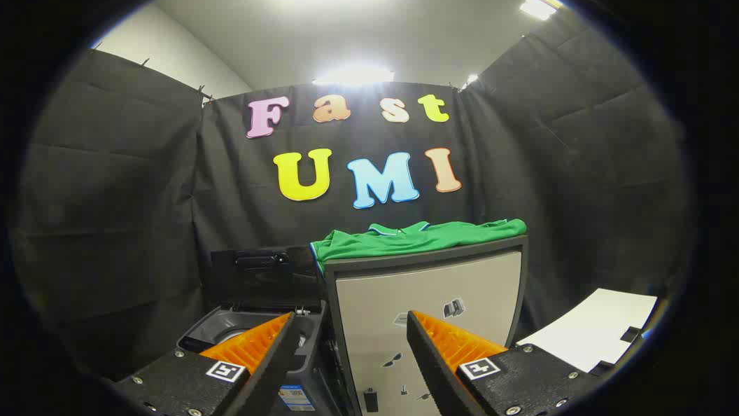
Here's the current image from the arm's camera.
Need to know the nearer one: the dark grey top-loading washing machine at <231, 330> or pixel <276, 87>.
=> The dark grey top-loading washing machine at <231, 330> is closer.
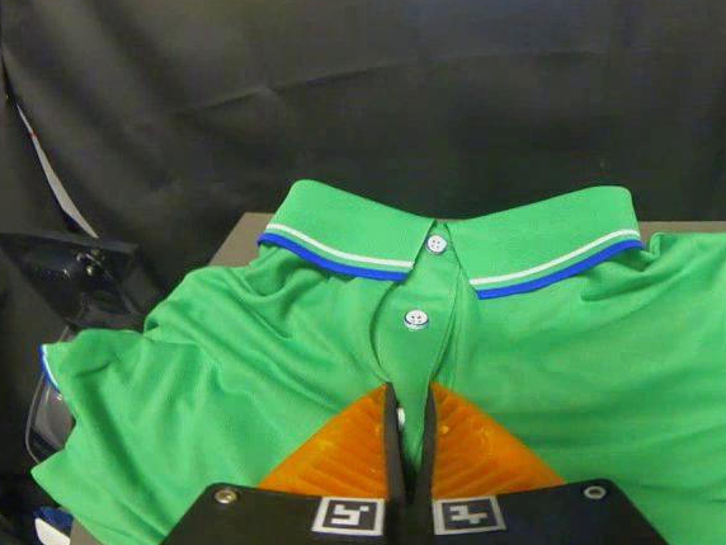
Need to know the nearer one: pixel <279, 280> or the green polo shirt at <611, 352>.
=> The green polo shirt at <611, 352> is closer.
